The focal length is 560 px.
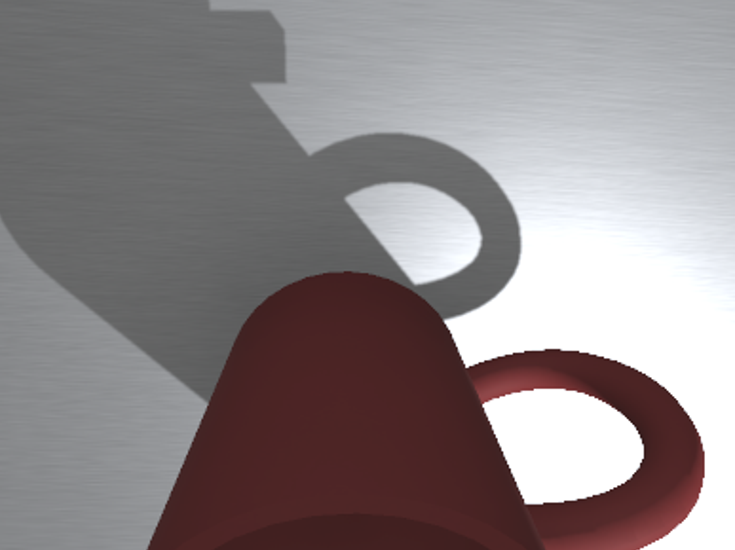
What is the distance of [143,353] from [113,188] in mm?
47

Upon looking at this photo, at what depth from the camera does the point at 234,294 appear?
6.13 inches

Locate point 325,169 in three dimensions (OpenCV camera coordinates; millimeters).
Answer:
(-11, -27, 146)

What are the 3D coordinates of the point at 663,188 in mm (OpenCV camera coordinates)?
(79, -23, 151)

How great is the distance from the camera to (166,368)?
16.2 cm

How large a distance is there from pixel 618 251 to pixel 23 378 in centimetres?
17.2

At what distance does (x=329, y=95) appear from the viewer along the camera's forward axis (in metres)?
0.140

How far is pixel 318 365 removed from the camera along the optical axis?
103mm

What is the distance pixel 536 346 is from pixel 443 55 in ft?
0.277

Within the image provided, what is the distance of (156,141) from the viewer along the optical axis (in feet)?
0.466

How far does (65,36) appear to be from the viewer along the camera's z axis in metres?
0.134

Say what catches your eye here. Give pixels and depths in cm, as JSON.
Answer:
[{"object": "mug", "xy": [388, 442], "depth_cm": 8.1}]

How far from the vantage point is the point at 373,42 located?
5.39 inches

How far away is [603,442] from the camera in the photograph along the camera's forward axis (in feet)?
0.578
